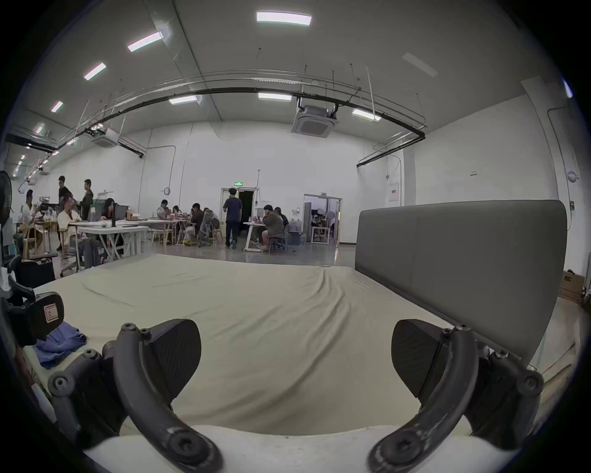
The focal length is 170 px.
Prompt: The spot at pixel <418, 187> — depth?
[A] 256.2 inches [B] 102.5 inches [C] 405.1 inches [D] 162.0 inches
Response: [A] 256.2 inches

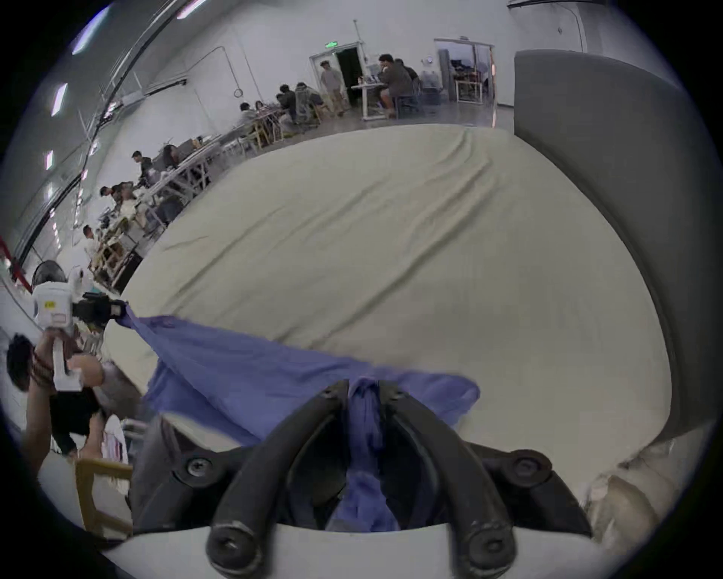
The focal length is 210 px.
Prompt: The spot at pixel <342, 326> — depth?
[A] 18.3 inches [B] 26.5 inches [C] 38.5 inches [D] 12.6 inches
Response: [D] 12.6 inches

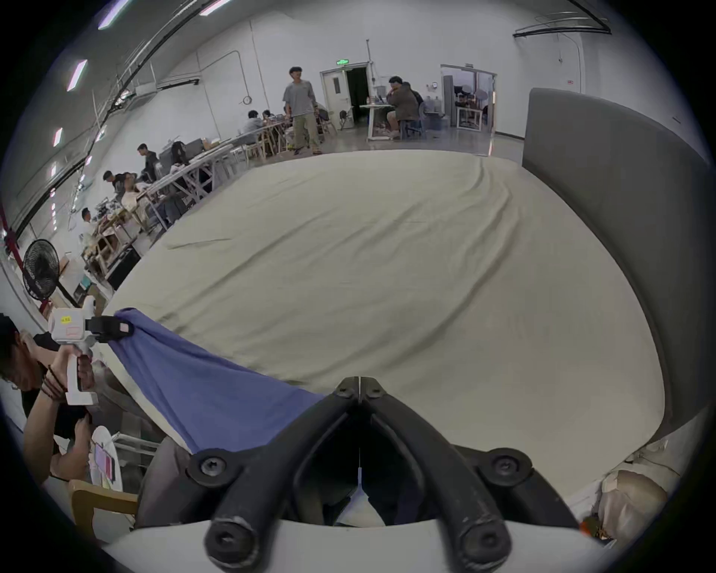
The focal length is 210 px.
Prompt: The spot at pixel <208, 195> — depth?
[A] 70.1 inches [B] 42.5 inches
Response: [B] 42.5 inches

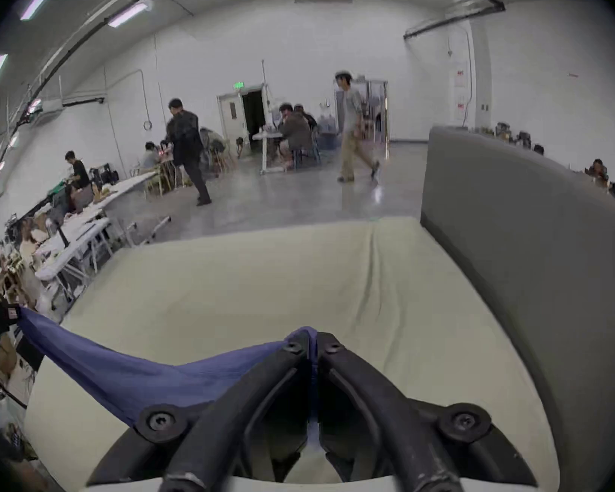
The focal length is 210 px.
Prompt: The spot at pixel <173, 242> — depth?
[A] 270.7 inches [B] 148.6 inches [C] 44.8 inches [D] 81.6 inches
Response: [C] 44.8 inches

